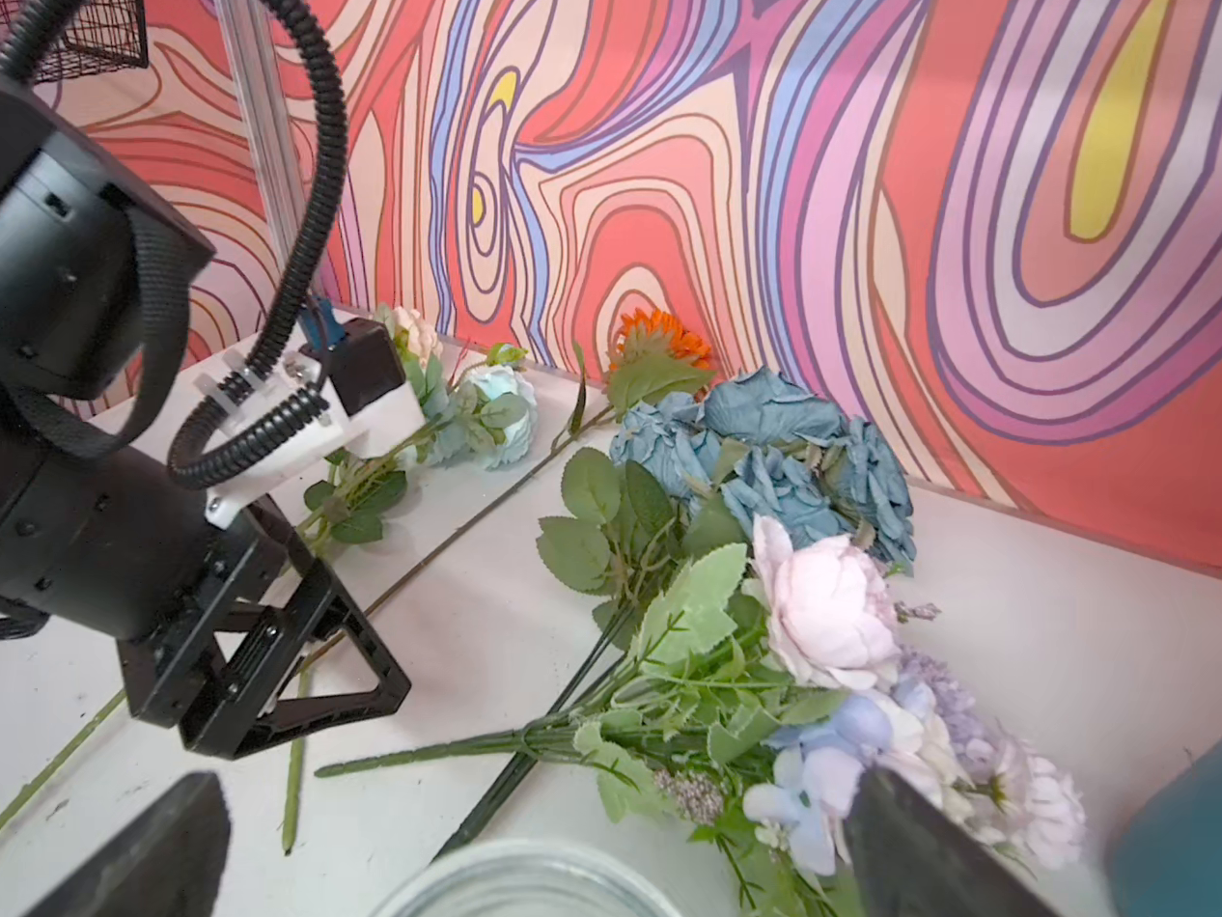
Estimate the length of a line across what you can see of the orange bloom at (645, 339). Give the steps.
True span: about 8.4 cm
Endpoints: (614, 340), (703, 338)
Span in the image = sqrt((703 - 614)^2 + (340 - 338)^2) = 89 px
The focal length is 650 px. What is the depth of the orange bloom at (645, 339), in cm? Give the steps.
Distance from the camera = focal length * true span / span in the image = 650 * 8.4 / 89 = 61.3 cm
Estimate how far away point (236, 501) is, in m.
0.233
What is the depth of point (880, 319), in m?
0.496
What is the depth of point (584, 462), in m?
0.394
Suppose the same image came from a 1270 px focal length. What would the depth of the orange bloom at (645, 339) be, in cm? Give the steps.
Distance from the camera = focal length * true span / span in the image = 1270 * 8.4 / 89 = 119.9 cm
